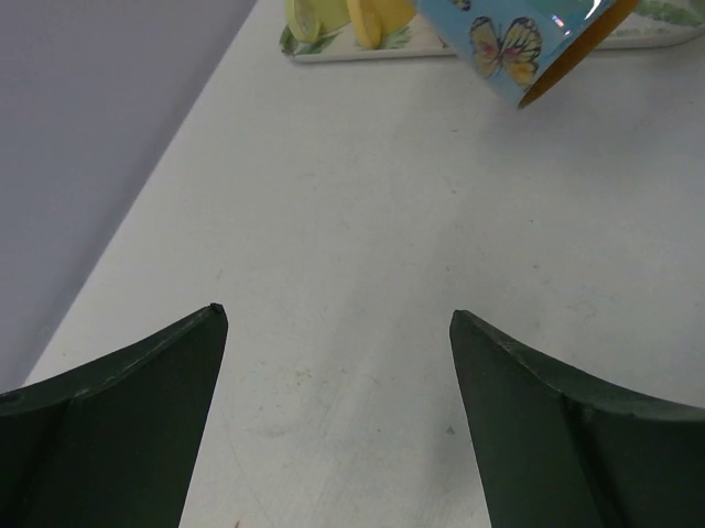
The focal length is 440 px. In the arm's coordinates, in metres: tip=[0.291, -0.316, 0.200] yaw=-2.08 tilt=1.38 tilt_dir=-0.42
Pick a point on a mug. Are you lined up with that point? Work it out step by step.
Mug: pixel (522, 44)
Spot straight below the gripper: (453, 406)
Gap right in the picture ~ 0.080 m
Gap up in the picture ~ 0.131 m
Picture right, in the arm's axes = (cos(yaw), sin(yaw)) = (cos(-2.08), sin(-2.08)) = (-0.487, -0.873)
Picture up, in the arm's axes = (-sin(yaw), cos(yaw)) = (0.873, -0.487)
Move = gap right * picture right + gap up * picture up = 0.080 * (-0.487, -0.873) + 0.131 * (0.873, -0.487) = (0.075, -0.134) m
Target = tip + move = (0.291, -0.316) + (0.075, -0.134) = (0.366, -0.450) m
Length of the move = sqrt(0.075**2 + (-0.134)**2) = 0.154 m
Lined up (within 0.02 m)? 0.154 >= 0.02, so no
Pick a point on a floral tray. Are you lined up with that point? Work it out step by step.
Floral tray: pixel (657, 24)
Spot straight below the gripper: (453, 406)
Gap right in the picture ~ 0.190 m
Gap up in the picture ~ 0.277 m
Picture right, in the arm's axes = (cos(yaw), sin(yaw)) = (cos(-2.08), sin(-2.08)) = (-0.487, -0.873)
Picture up, in the arm's axes = (-sin(yaw), cos(yaw)) = (0.873, -0.487)
Move = gap right * picture right + gap up * picture up = 0.190 * (-0.487, -0.873) + 0.277 * (0.873, -0.487) = (0.149, -0.301) m
Target = tip + move = (0.291, -0.316) + (0.149, -0.301) = (0.440, -0.617) m
Length of the move = sqrt(0.149**2 + (-0.301)**2) = 0.336 m
Lined up (within 0.02 m)? 0.336 >= 0.02, so no
